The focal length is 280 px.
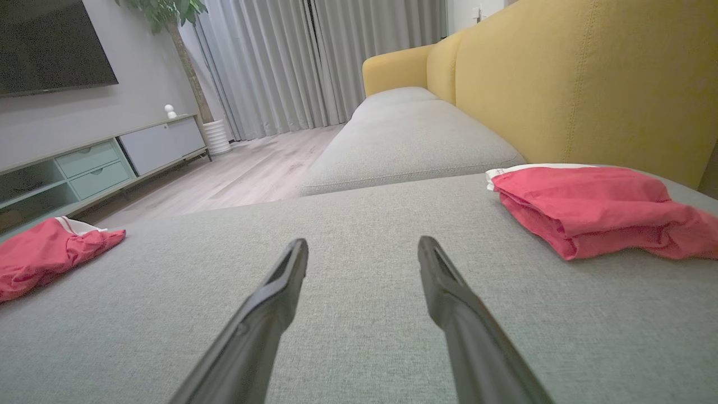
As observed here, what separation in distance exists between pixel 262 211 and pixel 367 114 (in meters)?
1.045

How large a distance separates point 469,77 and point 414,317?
1239mm

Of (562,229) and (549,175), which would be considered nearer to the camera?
(562,229)

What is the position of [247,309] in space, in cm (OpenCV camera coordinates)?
(-3.1, 2.4, 7.6)

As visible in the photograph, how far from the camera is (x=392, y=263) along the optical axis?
0.268 meters

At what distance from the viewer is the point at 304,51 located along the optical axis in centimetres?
335.7

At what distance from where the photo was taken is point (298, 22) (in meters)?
3.213

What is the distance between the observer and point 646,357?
159 mm

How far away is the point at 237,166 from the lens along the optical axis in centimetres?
250.0

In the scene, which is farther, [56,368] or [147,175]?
[147,175]

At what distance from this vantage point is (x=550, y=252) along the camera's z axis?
248 mm

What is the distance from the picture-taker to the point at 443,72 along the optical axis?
65.38 inches

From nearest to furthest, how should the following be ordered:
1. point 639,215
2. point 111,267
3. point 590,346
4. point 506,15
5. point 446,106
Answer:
point 590,346 < point 639,215 < point 111,267 < point 506,15 < point 446,106

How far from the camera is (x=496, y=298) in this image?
21.5cm

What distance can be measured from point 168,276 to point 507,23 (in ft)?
3.250

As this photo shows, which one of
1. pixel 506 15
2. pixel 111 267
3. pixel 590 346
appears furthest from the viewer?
pixel 506 15

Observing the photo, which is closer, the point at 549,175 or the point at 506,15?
the point at 549,175

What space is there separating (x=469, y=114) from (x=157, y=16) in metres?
3.293

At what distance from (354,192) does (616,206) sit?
33.6 cm

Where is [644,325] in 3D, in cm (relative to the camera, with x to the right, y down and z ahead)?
(19.1, 6.8, 17.6)

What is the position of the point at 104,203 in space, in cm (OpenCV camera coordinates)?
(-208.8, -16.6, 219.8)

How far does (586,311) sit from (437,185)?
27.2 cm

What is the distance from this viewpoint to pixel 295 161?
231.6cm
